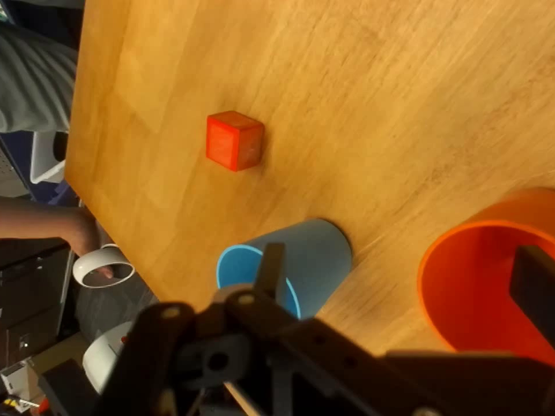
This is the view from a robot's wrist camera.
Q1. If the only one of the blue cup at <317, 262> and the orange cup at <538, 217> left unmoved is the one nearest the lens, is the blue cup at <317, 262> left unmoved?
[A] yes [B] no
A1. B

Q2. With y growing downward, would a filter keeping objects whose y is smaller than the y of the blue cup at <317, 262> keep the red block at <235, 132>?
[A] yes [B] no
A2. A

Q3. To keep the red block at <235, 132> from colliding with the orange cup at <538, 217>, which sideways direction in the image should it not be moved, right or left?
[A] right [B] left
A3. A

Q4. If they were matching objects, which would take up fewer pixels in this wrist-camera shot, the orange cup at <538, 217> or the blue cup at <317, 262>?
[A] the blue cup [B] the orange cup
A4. A

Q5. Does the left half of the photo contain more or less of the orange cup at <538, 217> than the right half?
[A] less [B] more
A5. A

